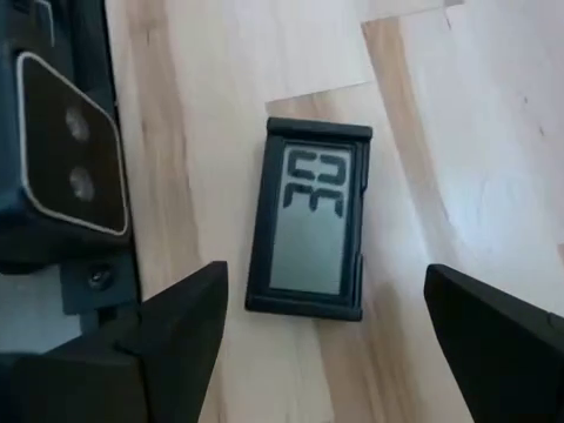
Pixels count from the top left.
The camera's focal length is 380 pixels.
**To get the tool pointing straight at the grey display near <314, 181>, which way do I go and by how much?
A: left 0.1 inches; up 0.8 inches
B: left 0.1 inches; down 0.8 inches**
A

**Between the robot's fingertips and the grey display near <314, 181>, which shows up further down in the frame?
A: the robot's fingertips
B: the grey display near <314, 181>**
A

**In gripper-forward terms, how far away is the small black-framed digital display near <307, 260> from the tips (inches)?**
0.5 inches.

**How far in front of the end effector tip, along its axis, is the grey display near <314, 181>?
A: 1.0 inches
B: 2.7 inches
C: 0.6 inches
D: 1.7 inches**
A

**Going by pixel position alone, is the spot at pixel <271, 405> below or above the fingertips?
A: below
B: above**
A

